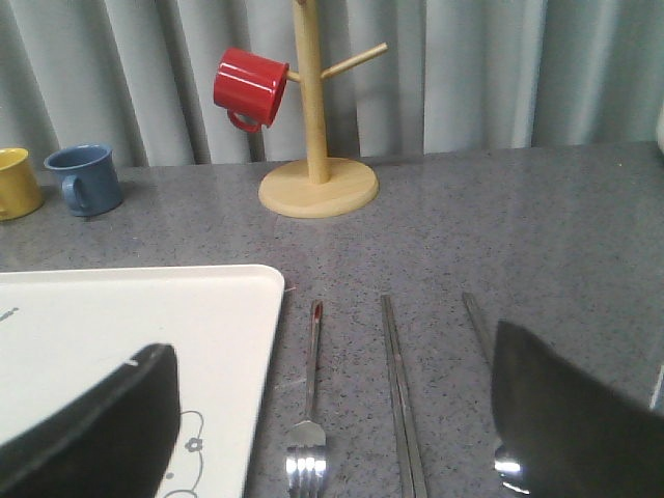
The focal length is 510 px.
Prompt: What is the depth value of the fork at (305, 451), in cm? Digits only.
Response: 32.2

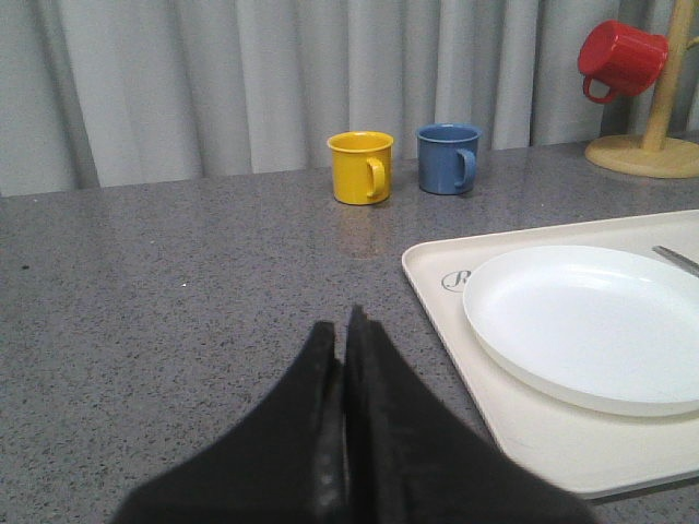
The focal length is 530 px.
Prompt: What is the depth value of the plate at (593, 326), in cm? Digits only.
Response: 38.5

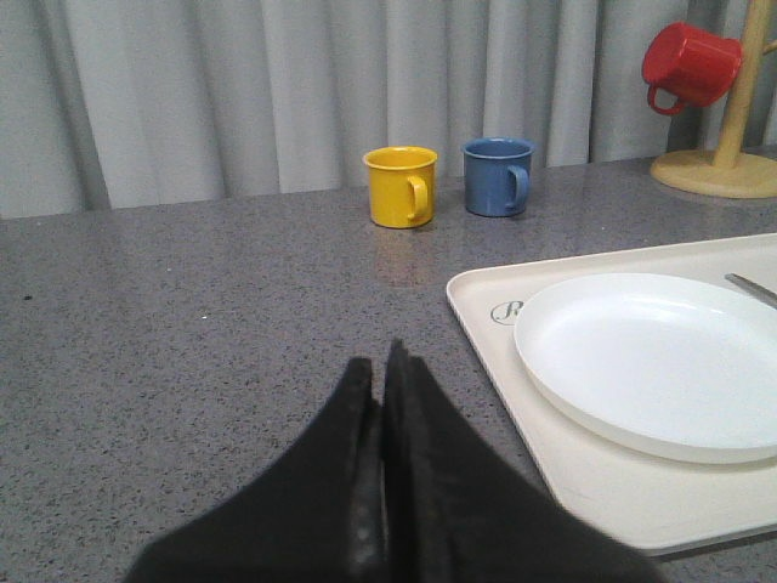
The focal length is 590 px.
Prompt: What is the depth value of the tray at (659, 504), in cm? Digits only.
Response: 29.0

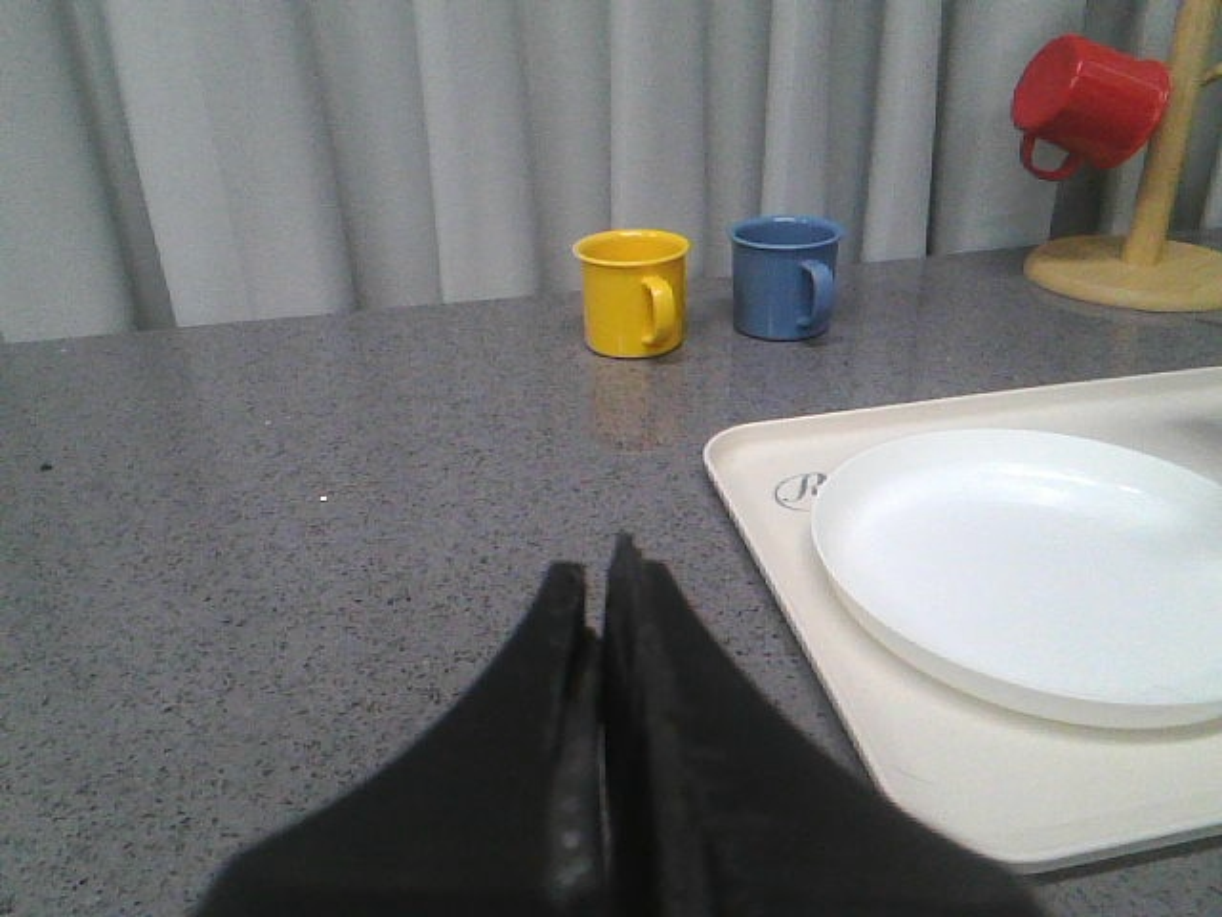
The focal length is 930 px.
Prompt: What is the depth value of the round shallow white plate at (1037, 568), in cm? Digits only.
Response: 38.7

